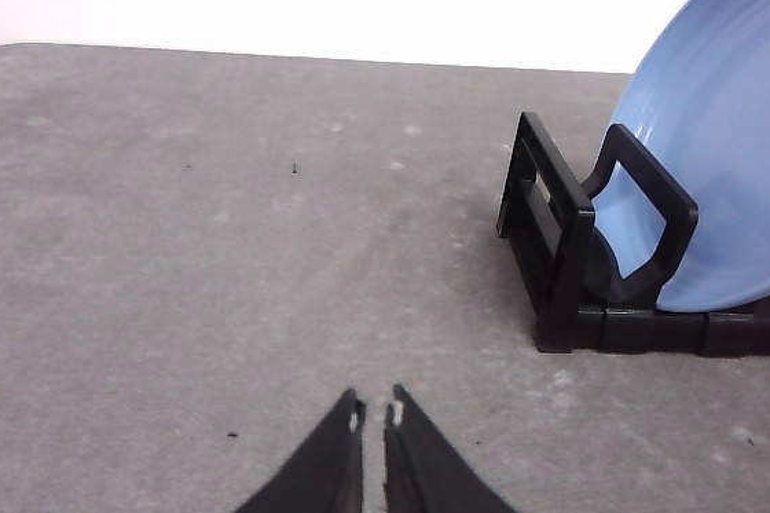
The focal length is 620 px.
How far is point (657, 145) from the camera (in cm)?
38.3
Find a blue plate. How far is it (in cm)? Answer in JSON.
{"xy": [710, 99], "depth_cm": 36.0}
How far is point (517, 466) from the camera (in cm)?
25.0
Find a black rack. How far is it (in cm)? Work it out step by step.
Position in the image: (587, 307)
Endpoints: (645, 351), (650, 154)
Span in pixels = √((650 − 645)² + (351 − 154)²) = 197 px
Real span ≈ 10.0 cm
Depth = focal length × real span ÷ span in pixels = 620 × 10.0 ÷ 197 = 31.5 cm
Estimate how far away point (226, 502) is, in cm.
22.9
